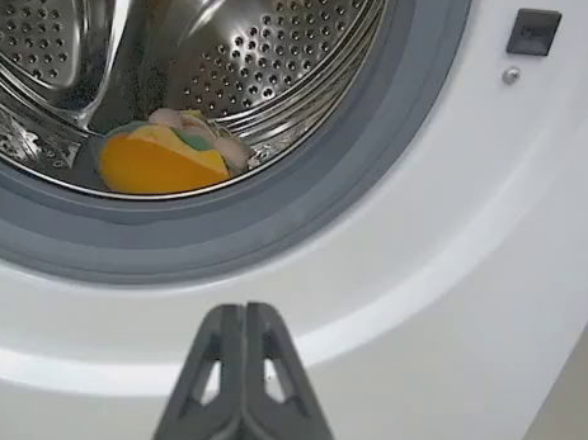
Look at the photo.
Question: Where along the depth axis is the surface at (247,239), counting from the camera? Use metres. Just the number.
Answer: 0.375

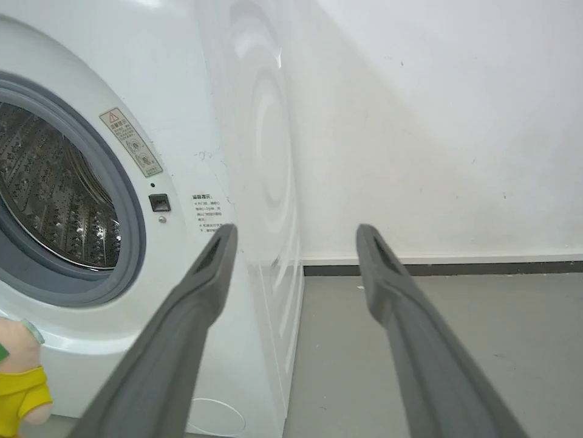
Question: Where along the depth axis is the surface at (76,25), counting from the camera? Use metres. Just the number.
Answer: 0.266

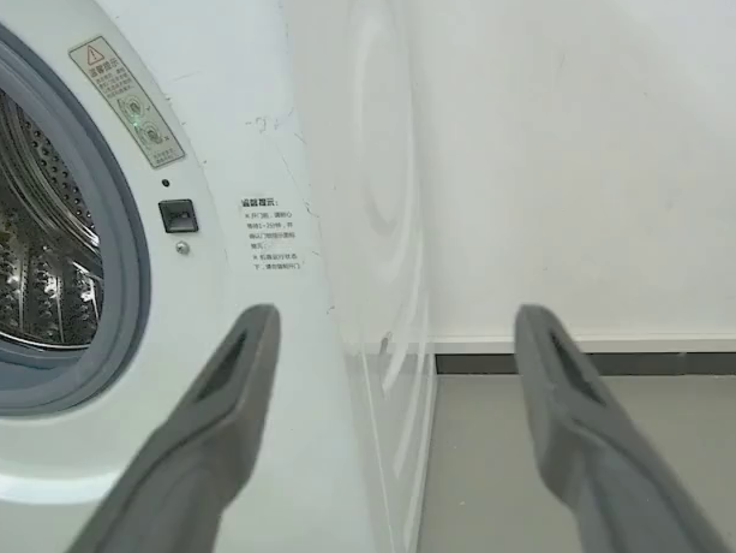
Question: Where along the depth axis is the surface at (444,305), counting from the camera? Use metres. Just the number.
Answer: 0.940

